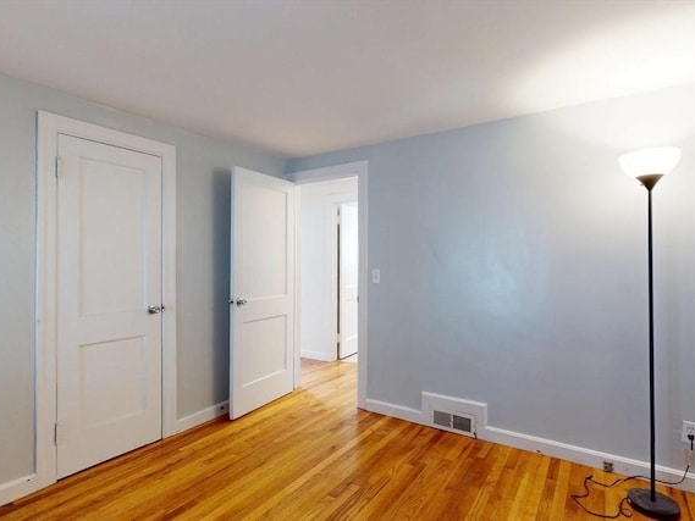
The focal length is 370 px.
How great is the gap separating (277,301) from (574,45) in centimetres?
280

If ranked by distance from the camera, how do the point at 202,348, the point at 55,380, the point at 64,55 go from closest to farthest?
the point at 64,55
the point at 55,380
the point at 202,348

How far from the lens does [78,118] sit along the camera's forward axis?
2.30 metres

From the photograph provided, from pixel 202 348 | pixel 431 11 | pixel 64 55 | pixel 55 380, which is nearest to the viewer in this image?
pixel 431 11

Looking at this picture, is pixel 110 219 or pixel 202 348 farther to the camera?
pixel 202 348

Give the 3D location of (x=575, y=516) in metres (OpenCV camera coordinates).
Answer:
(1.12, 1.25, 1.79)

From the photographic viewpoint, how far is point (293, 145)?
10.6 ft

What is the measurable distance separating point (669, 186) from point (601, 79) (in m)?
0.71

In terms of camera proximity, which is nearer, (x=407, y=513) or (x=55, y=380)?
(x=407, y=513)

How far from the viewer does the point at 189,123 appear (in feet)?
9.01

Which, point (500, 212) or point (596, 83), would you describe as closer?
point (596, 83)

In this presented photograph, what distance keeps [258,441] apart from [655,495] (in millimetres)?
2341

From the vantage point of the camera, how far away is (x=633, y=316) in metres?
2.13

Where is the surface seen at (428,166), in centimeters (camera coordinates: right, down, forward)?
(63, -73, 290)

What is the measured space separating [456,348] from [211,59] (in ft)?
7.80

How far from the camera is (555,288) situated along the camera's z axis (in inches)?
93.4

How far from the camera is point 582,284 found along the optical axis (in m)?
2.29

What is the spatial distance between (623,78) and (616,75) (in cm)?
8

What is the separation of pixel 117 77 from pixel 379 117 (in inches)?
60.5

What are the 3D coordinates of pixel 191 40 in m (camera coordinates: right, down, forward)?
(-0.70, -0.98, 1.70)

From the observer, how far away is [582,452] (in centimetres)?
226

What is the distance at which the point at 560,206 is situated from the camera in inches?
93.0

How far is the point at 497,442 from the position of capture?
2.56 meters
